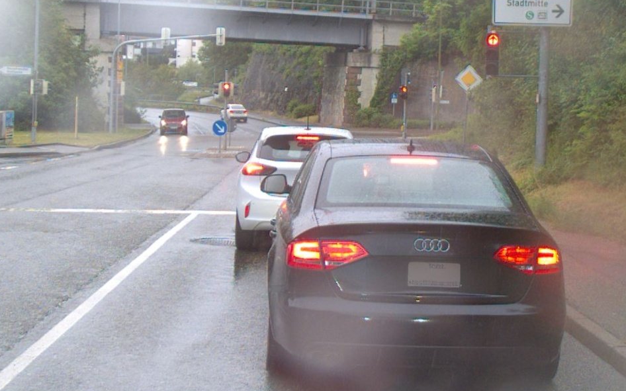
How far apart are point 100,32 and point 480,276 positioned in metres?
73.1

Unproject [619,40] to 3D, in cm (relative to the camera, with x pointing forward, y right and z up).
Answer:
(2097, 609, 293)

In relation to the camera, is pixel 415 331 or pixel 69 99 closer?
pixel 415 331

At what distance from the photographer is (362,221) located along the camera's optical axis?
18.9ft

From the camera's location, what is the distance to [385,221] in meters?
5.75

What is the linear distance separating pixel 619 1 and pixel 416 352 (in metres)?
19.9

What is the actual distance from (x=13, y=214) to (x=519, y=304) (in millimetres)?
12945

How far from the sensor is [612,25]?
826 inches

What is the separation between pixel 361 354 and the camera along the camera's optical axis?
5.69 m

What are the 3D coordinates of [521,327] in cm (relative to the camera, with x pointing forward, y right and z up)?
(568, 110, -66)

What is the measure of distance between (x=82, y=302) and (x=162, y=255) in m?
2.99

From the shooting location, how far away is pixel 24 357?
689 cm

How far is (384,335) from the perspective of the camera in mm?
5730

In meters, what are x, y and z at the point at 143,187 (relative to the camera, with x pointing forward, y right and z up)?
(24.52, -3.85, 0.19)

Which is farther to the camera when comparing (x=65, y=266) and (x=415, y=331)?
(x=65, y=266)

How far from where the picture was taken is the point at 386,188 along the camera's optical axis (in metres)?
5.77

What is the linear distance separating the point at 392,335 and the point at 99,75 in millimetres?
64285

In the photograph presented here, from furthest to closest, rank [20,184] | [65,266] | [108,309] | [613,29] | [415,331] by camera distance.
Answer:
1. [20,184]
2. [613,29]
3. [65,266]
4. [108,309]
5. [415,331]

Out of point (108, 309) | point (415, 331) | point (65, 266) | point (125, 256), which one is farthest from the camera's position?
point (125, 256)

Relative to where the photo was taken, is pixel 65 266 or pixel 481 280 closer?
pixel 481 280

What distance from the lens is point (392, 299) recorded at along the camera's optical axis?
226 inches

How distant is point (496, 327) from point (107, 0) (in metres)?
73.0

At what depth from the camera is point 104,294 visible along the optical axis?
934 cm
